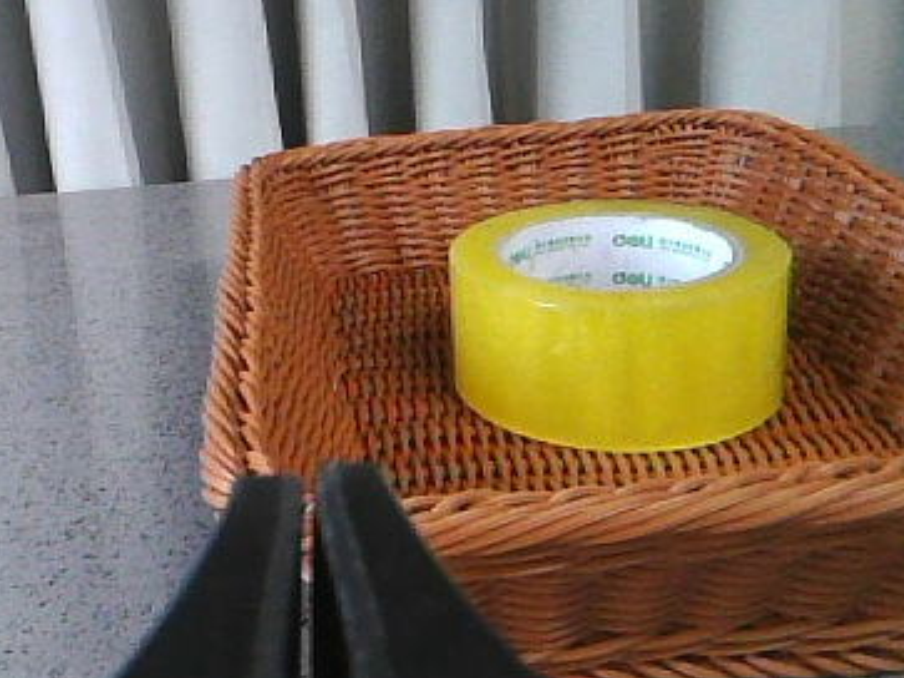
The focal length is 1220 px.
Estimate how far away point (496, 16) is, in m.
0.778
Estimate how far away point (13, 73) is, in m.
0.798
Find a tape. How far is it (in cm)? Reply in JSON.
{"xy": [613, 322], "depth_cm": 37.0}
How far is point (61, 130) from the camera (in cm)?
78.6
